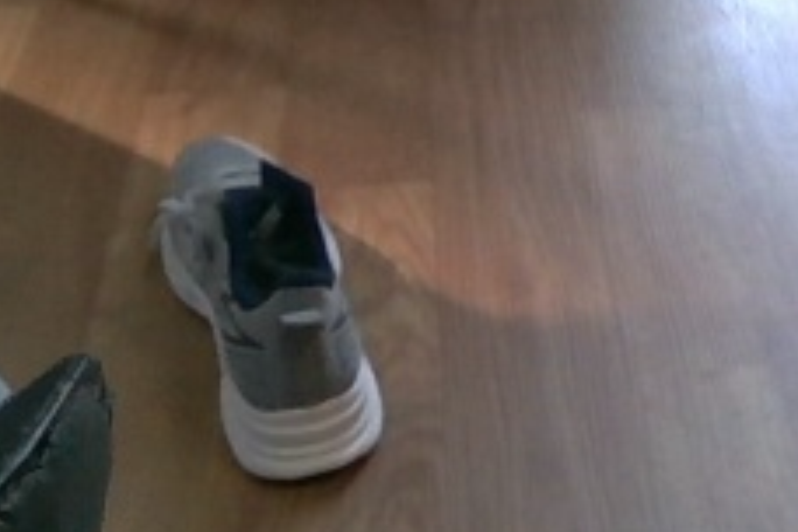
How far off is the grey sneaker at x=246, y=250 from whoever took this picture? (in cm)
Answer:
Approximately 70 cm
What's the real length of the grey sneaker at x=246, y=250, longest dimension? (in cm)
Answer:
Approximately 20 cm
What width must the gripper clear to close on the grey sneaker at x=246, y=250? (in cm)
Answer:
Approximately 7 cm
